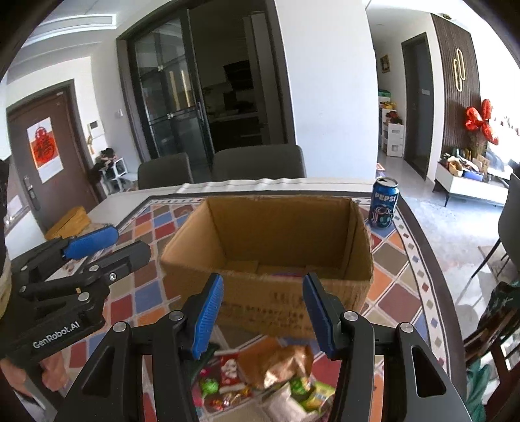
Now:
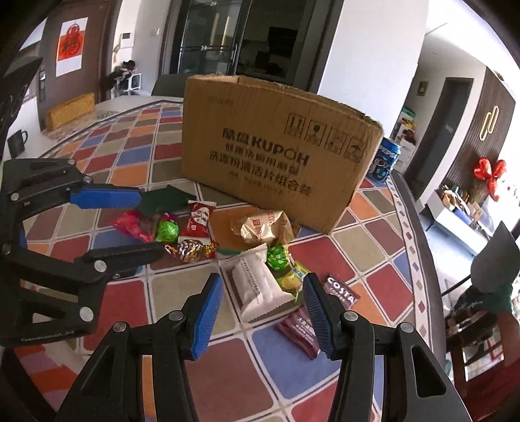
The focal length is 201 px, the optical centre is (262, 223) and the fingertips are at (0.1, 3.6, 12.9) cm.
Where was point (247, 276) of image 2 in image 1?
[278, 414]
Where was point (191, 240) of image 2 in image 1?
[230, 391]
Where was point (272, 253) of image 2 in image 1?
[294, 387]
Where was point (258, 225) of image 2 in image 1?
[277, 373]
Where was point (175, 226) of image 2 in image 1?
[213, 384]
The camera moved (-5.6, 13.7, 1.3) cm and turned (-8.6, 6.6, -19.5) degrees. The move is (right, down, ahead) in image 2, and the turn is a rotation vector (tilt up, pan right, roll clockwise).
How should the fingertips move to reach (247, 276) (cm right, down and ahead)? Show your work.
In image 1: (278, 414)
Lens distortion: too large to triangulate
Depth ≈ 16.2 cm
Right of the camera ≈ -1.3 cm
Down from the camera ≈ 4.4 cm
Offset = (right, down, depth) − fingertips = (-1.3, 4.4, 16.2) − (0.1, 3.6, 12.9) = (-1.4, 0.8, 3.3) cm
Between the fingers? no
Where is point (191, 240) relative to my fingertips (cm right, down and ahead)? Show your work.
In image 1: (230, 391)
Lens distortion: too large to triangulate
Depth ≈ 18.4 cm
Right of the camera ≈ -6.8 cm
Down from the camera ≈ 1.6 cm
Offset = (right, down, depth) − fingertips = (-6.8, 1.6, 18.4) − (0.1, 3.6, 12.9) = (-6.9, -2.0, 5.5) cm
Between the fingers? no
